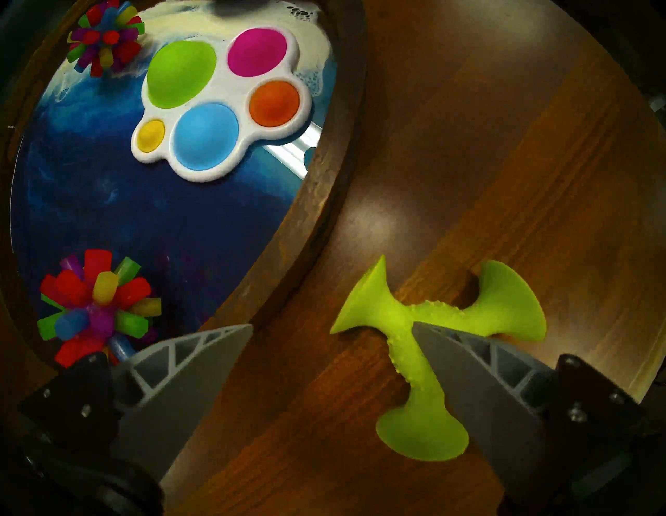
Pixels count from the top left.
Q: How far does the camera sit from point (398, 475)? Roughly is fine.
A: 155 millimetres
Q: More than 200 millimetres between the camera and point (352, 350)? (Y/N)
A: N
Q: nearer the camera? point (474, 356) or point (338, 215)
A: Point (474, 356)
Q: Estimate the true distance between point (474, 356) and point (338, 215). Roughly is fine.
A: 115 millimetres
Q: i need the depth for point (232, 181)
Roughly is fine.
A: 160 millimetres
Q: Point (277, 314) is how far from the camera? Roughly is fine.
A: 167 millimetres
